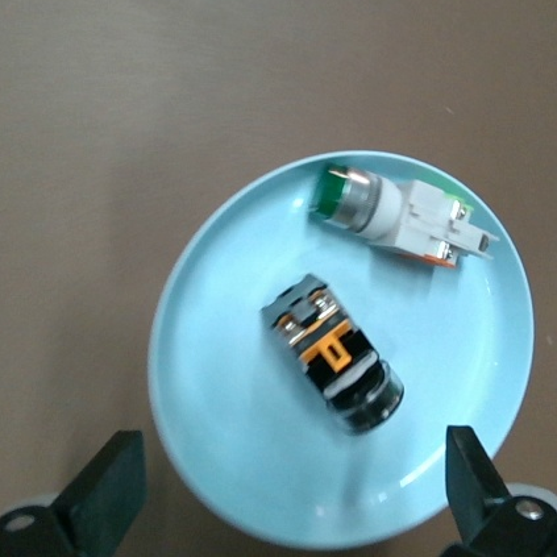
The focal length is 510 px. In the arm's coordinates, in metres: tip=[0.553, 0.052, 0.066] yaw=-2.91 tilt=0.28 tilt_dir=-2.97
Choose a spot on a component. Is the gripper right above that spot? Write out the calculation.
Component: pixel (360, 386)
Where the gripper would land: (263, 361)
Offset right in the image: about 0.036 m
Offset up in the image: about -0.003 m
Image right, in the arm's axes = (cos(yaw), sin(yaw)) = (cos(-2.91), sin(-2.91)) = (-0.973, -0.230)
Image up, in the arm's axes = (-sin(yaw), cos(yaw)) = (0.230, -0.973)
Move = offset right * image right + offset up * image up = 0.036 * (-0.973, -0.230) + (-0.003) * (0.230, -0.973) = (-0.036, -0.005) m
Target = tip + move = (0.553, 0.052) + (-0.036, -0.005) = (0.517, 0.047) m
Distance to move = sqrt((-0.036)^2 + (-0.005)^2) = 0.036 m
Lined up (within 0.02 m)? 0.036 >= 0.02, so no
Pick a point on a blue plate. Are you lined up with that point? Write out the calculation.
Blue plate: pixel (252, 437)
Where the gripper would land: (263, 361)
Offset right in the image: about -0.007 m
Offset up in the image: about -0.036 m
Image right, in the arm's axes = (cos(yaw), sin(yaw)) = (cos(-2.91), sin(-2.91)) = (-0.973, -0.230)
Image up, in the arm's axes = (-sin(yaw), cos(yaw)) = (0.230, -0.973)
Move = offset right * image right + offset up * image up = -0.007 * (-0.973, -0.230) + (-0.036) * (0.230, -0.973) = (-0.001, 0.037) m
Target = tip + move = (0.553, 0.052) + (-0.001, 0.037) = (0.552, 0.089) m
Distance to move = sqrt((-0.001)^2 + 0.037^2) = 0.037 m
Lined up (within 0.02 m)? 0.037 >= 0.02, so no
